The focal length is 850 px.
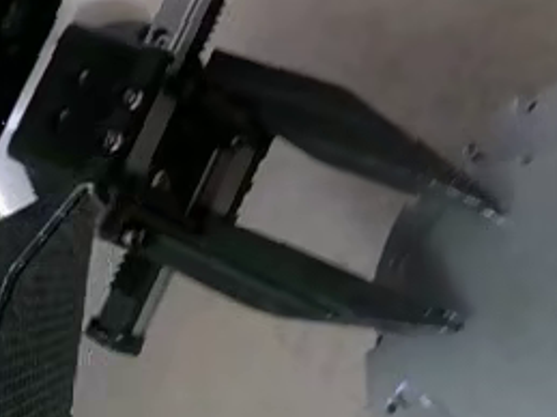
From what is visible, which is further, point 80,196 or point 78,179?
point 78,179

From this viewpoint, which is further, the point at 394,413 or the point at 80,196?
the point at 394,413

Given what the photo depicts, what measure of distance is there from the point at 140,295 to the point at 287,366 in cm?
9.0

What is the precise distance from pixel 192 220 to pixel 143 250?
0.01m

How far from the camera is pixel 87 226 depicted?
99 millimetres

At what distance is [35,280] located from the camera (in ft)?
0.27

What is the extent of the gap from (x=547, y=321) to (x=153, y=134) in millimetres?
89

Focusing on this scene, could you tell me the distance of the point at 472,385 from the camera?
170mm

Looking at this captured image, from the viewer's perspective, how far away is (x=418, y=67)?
0.894ft

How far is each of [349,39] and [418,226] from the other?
0.13 m

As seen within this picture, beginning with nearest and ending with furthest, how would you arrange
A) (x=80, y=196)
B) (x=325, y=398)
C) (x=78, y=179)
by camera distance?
(x=80, y=196)
(x=78, y=179)
(x=325, y=398)

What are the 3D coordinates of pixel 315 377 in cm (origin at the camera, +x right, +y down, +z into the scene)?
(1.1, 5.1, 26.8)

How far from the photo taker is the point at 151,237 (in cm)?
18.8

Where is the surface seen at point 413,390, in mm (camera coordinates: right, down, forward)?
(28, 37, 183)

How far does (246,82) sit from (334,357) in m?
0.10

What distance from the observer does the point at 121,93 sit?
7.21 inches

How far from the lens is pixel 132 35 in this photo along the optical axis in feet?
0.65

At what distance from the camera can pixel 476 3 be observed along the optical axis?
0.858 feet

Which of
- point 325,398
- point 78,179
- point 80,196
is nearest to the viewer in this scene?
point 80,196

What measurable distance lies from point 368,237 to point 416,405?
3.57 inches

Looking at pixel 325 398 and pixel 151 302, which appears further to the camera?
pixel 325 398

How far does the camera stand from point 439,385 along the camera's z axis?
6.94 inches

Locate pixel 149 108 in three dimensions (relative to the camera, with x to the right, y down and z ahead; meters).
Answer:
(-0.028, -0.022, 0.183)
